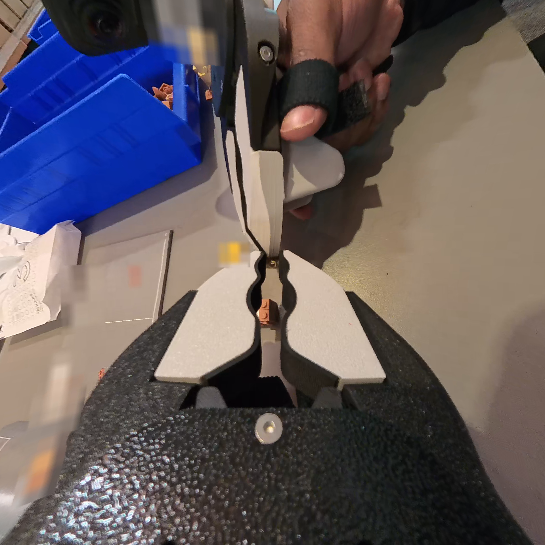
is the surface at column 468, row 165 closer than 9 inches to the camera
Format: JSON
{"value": true}

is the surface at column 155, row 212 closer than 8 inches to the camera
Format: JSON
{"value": false}

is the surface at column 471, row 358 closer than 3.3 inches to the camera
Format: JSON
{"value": false}

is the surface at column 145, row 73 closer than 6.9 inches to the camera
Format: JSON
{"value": false}

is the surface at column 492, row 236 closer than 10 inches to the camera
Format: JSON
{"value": true}

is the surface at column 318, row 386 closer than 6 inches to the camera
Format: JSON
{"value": true}

